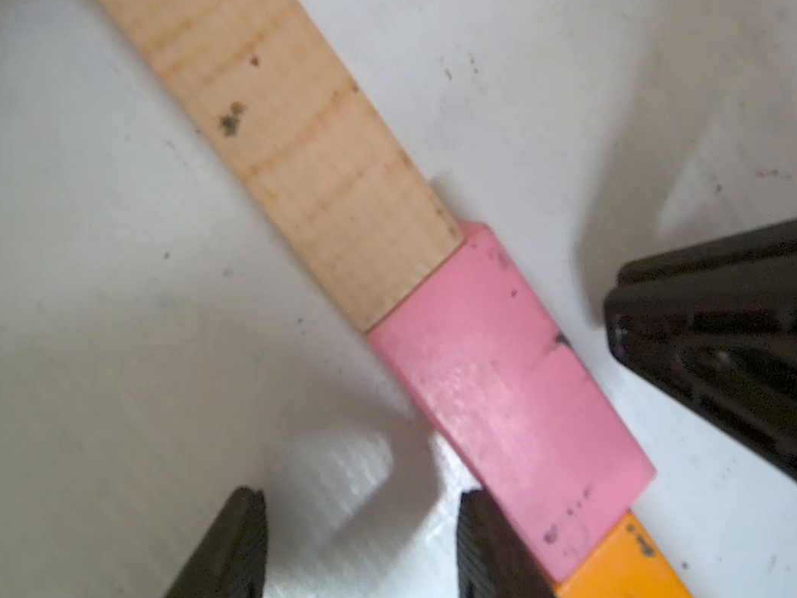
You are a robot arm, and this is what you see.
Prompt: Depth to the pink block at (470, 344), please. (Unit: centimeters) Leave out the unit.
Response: 9.0

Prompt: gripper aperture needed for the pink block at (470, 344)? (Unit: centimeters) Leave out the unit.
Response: 2.7

